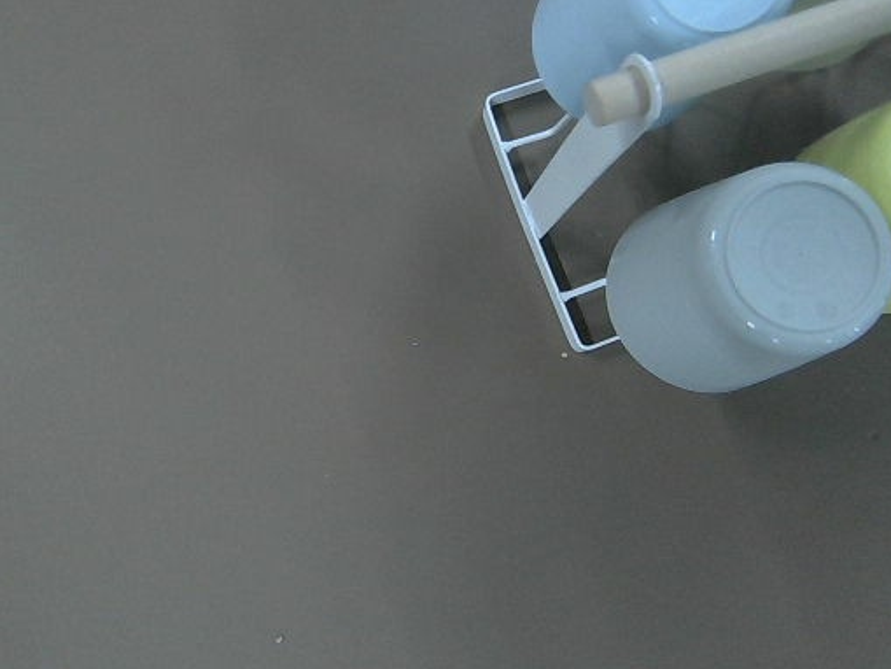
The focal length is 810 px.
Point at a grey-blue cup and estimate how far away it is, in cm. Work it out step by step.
Location: (746, 279)
Opposite edges: (618, 335), (885, 219)
Apparent size = √((885 - 618)² + (335 - 219)²) = 291 px
Real size ≈ 9.2 cm
Depth = focal length × real size / apparent size = 810 × 9.2 / 291 = 25.6 cm
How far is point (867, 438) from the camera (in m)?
0.38
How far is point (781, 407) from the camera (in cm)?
38.3
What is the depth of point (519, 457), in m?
0.38
